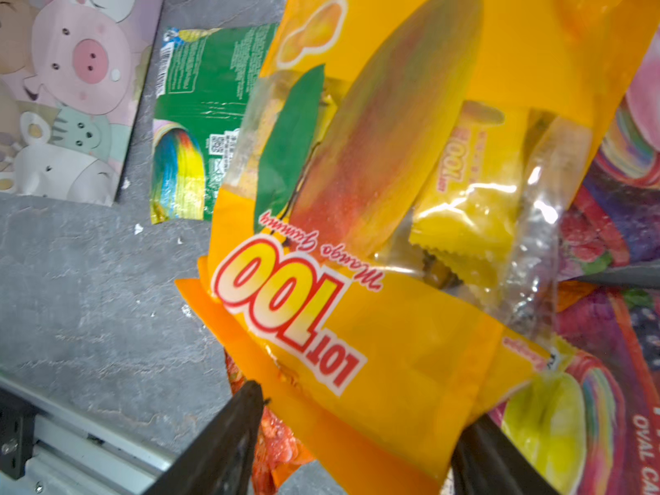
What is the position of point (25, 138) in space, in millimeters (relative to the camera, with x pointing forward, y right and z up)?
(205, -207, 70)

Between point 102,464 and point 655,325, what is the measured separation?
1.350 feet

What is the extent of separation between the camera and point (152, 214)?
211 millimetres

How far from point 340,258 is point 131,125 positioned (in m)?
0.256

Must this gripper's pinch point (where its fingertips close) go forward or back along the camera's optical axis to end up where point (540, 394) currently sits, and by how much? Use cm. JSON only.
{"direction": "forward", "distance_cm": 1.9}

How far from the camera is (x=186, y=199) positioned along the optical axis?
19.8cm

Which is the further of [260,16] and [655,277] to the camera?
[260,16]

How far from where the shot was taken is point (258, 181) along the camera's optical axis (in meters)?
0.123

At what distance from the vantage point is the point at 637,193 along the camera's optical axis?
0.307ft

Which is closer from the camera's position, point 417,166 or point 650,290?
point 417,166

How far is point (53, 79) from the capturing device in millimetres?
206

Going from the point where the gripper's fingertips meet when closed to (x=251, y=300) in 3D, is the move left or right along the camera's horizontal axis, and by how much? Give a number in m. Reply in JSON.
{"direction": "left", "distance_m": 0.035}

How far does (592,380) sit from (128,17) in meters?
0.361

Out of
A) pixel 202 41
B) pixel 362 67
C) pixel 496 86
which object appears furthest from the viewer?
pixel 202 41

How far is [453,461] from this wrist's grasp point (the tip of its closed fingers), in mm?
36

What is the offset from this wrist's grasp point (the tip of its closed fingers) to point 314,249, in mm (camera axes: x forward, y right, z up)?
(6, -11, 47)

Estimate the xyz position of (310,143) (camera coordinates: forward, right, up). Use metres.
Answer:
(0.110, -0.007, 0.039)

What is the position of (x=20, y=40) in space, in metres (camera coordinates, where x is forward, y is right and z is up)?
(0.187, -0.193, 0.122)

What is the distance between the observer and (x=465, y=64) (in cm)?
8.6

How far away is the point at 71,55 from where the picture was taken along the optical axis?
0.208 m

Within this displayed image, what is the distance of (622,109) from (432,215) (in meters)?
0.086

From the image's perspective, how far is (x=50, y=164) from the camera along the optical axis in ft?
0.725

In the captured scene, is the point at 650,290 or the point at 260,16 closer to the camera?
the point at 650,290

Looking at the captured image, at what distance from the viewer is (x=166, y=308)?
24.7 centimetres

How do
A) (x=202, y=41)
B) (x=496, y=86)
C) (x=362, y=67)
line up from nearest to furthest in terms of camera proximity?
(x=496, y=86), (x=362, y=67), (x=202, y=41)

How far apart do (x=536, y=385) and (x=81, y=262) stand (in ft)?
1.230

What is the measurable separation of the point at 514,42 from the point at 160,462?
13.48 inches
